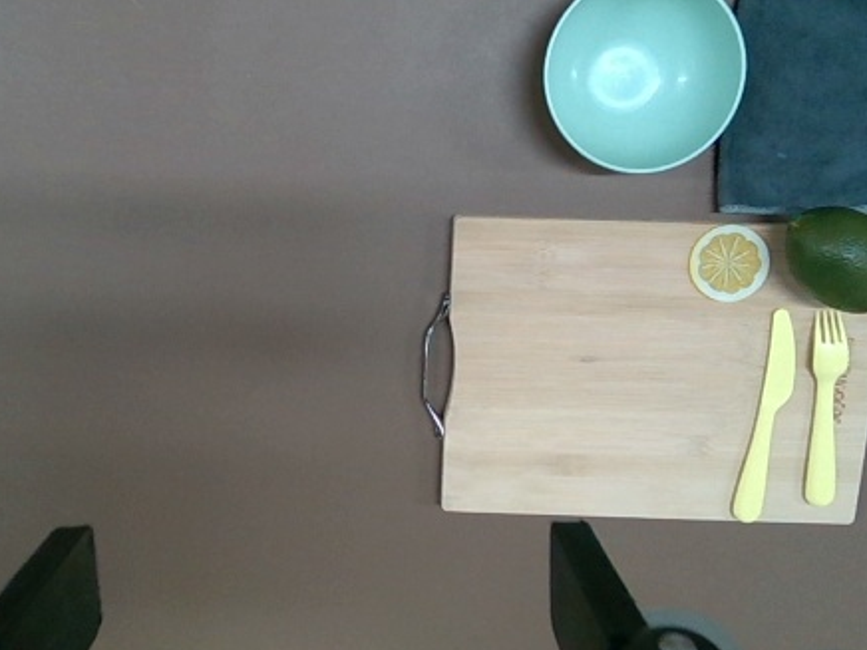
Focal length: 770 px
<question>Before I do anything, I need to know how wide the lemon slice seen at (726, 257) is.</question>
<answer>Looks like 58 millimeters.</answer>
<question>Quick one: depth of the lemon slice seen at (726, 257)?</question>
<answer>Estimated at 568 millimeters.</answer>
